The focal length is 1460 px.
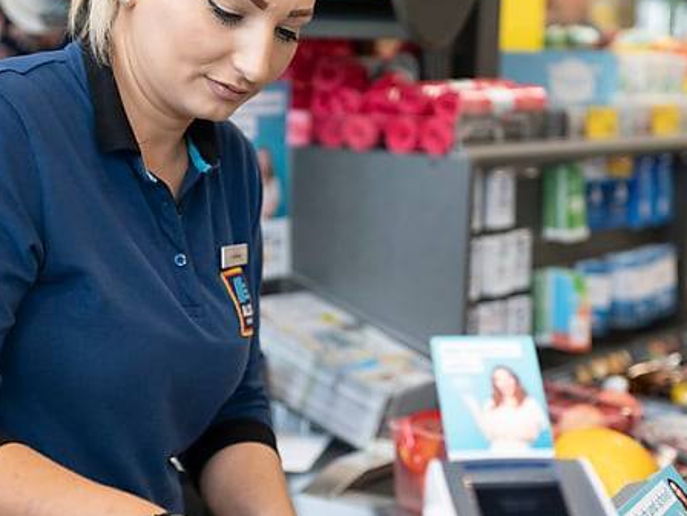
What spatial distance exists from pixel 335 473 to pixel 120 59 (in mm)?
1080

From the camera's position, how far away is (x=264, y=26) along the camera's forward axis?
5.18 feet

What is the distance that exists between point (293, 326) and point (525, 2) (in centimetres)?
106

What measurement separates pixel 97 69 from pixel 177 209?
18 cm

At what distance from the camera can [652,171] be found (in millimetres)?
3693

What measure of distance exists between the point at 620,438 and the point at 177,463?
700 mm

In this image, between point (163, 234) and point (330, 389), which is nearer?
point (163, 234)

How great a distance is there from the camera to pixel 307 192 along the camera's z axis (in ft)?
10.5

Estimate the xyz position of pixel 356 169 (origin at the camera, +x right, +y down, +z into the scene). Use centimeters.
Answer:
(3, -18, 308)

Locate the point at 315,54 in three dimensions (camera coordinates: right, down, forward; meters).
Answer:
(-0.06, -0.45, 3.26)

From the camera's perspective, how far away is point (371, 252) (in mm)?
3067

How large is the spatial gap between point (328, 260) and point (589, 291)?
691mm

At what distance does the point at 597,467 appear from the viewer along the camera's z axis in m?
2.20

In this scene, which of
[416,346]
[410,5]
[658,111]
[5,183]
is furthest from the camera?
[658,111]

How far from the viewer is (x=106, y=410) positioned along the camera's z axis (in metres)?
1.67

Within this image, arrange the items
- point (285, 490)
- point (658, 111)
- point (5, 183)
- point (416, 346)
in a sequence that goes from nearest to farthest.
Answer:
1. point (5, 183)
2. point (285, 490)
3. point (416, 346)
4. point (658, 111)

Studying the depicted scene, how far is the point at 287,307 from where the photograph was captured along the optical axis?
3082 millimetres

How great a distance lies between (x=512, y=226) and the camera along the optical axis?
10.4 feet

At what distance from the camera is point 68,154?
1.62m

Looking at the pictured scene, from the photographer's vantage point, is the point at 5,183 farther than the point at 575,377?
No

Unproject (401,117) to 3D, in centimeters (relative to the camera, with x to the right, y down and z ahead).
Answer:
(12, -28, 297)

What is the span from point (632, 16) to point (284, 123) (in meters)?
11.3
